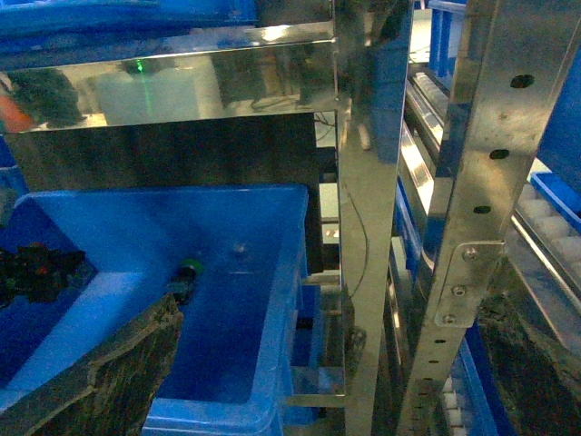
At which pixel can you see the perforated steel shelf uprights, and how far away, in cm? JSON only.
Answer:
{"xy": [473, 210], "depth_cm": 28.1}

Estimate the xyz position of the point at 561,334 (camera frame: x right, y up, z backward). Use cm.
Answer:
(17.8, -7.4, -24.4)

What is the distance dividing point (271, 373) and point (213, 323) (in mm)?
282

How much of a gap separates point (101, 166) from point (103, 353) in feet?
1.87

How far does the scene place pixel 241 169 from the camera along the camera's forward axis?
0.54m

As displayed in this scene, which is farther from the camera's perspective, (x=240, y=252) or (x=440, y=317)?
(x=240, y=252)

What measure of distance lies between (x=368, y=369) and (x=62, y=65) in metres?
0.37

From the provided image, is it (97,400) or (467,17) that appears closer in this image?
(97,400)

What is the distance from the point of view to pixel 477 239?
30.1 centimetres

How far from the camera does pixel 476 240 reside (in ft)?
0.99

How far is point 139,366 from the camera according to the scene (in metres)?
0.08

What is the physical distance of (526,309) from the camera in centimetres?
28.2

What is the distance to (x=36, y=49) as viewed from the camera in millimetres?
225

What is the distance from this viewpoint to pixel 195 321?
55.5 cm

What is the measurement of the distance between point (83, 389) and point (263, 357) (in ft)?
0.82

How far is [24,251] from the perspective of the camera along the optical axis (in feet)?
1.30

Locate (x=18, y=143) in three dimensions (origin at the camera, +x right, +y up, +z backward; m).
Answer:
(-0.431, 0.124, -0.567)
